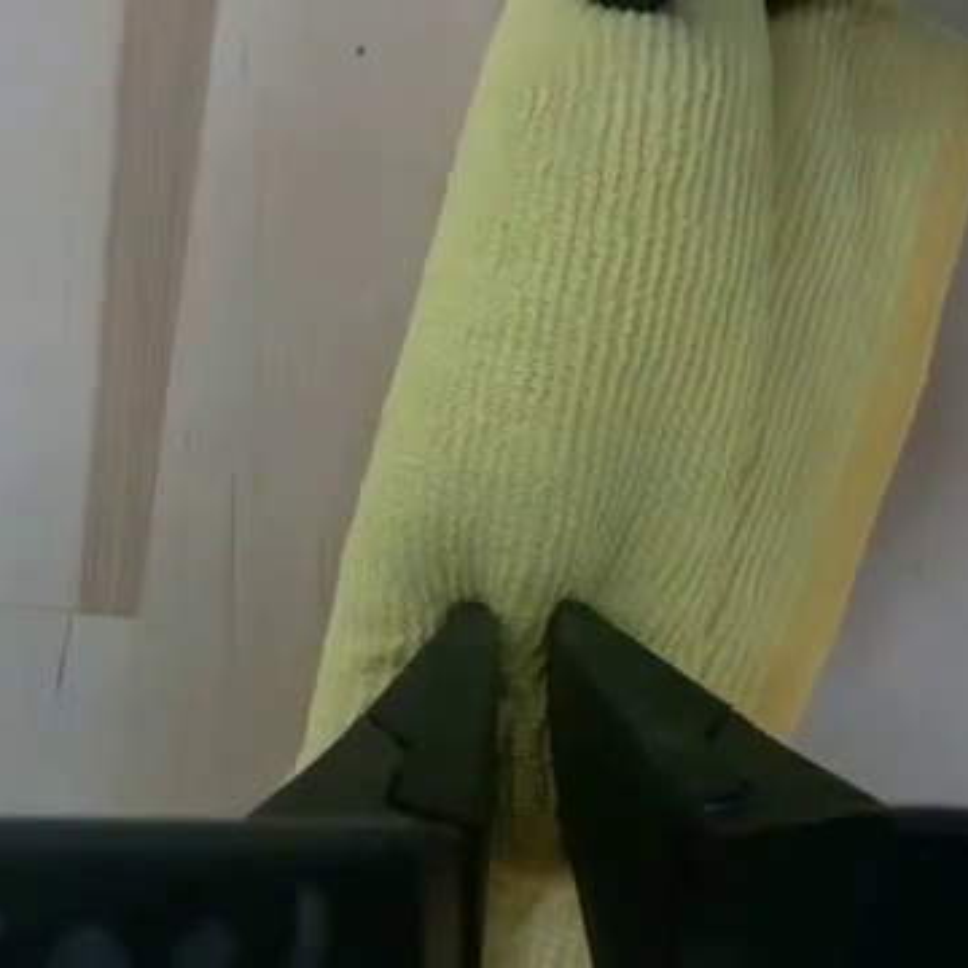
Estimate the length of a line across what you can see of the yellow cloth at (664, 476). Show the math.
True size ~ 6.5 cm
Endpoints: (390, 398), (866, 535)
Size in the image = sqrt((866 - 390)**2 + (535 - 398)**2) = 495 px
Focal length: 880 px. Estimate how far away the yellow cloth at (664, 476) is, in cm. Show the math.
Distance from the camera = focal length * true size / size in the image = 880 * 6.5 / 495 = 11.6 cm
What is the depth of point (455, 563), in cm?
10.5
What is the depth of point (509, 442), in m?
0.108
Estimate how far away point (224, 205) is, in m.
0.124
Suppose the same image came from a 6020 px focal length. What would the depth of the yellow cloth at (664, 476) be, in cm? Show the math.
Distance from the camera = focal length * true size / size in the image = 6020 * 6.5 / 495 = 79.1 cm
